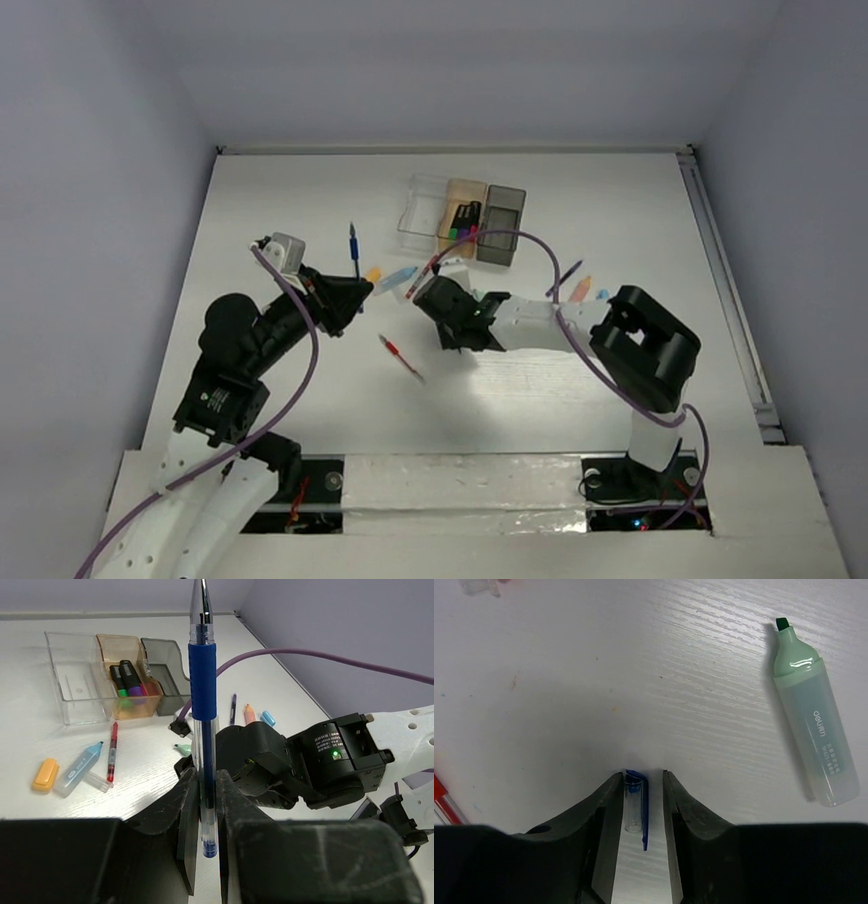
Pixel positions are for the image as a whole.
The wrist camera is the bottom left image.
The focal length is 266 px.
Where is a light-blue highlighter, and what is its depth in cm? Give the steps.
Location: (81, 767)
Edge pixels: (58, 794), (101, 741)
Apparent size = √((101 − 58)² + (794 − 741)²) = 68 px
Physical size ≈ 10.2 cm
Distance = focal length × physical size / apparent size = 266 × 10.2 / 68 = 39.9 cm
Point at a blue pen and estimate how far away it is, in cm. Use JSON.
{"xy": [202, 680], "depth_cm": 9.7}
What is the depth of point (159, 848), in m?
0.05
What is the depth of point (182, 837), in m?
0.08
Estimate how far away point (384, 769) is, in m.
0.24
